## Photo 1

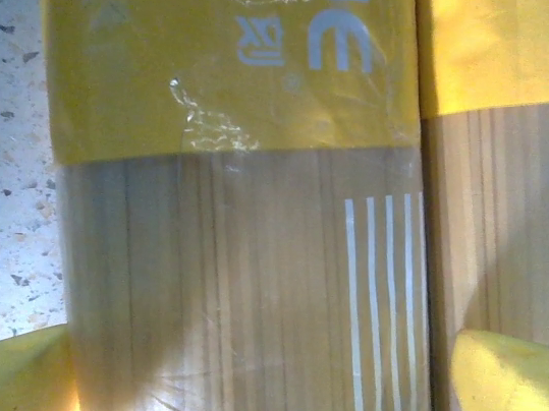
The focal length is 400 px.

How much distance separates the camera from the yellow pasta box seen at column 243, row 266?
~7.6cm
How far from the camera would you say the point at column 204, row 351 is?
~7.5cm
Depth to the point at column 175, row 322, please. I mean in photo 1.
~7.4cm
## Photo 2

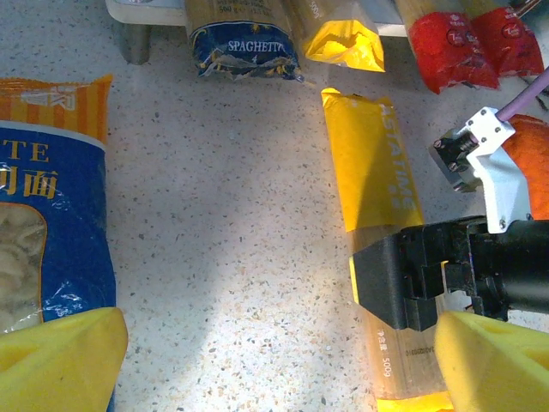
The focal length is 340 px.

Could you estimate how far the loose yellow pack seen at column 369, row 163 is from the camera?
~30.1cm
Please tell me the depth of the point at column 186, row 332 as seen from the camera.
~22.3cm
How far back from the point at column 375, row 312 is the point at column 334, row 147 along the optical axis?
~9.1cm
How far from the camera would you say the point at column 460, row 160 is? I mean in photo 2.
~22.2cm
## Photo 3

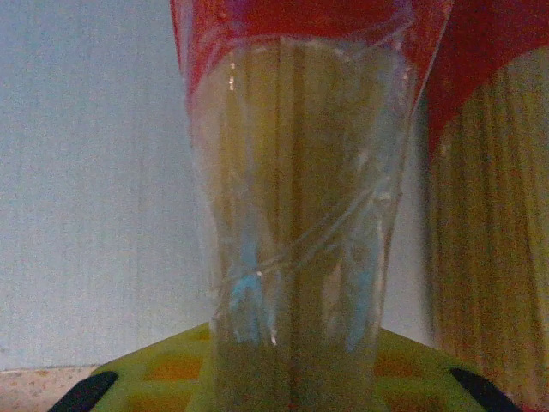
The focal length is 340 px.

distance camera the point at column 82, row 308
~11.4cm
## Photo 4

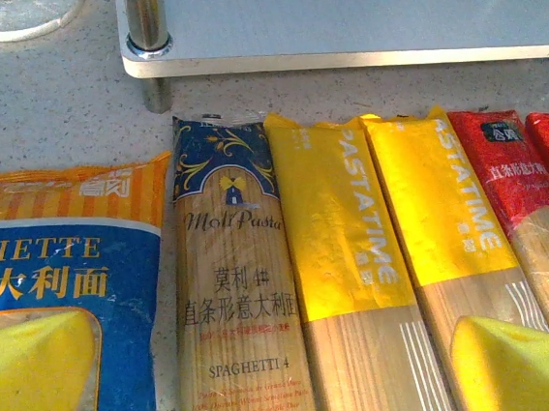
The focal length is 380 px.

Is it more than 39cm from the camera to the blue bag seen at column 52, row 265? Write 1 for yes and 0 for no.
0
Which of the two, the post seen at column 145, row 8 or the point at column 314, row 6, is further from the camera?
The point at column 314, row 6
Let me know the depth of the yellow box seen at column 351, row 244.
~25.7cm
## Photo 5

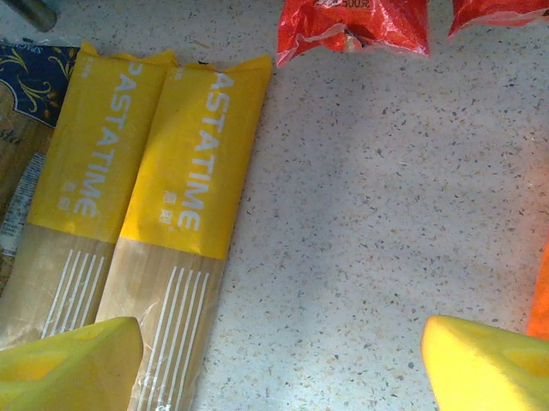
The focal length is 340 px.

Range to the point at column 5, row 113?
~27.0cm
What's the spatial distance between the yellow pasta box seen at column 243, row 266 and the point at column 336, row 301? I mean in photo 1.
~2.1cm
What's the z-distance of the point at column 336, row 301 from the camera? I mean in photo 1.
~8.2cm
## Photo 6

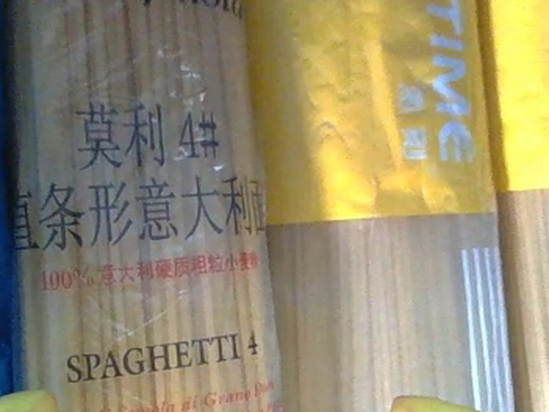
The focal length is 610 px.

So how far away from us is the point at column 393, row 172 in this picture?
~17.7cm
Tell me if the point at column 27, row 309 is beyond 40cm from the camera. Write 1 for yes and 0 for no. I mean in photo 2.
0
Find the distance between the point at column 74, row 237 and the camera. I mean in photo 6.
~13.6cm
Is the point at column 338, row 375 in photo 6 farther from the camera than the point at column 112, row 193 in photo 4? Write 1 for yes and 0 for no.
0
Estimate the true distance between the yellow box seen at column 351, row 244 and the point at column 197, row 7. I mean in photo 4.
~21.0cm
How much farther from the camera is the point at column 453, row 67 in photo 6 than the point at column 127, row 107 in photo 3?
7.0cm
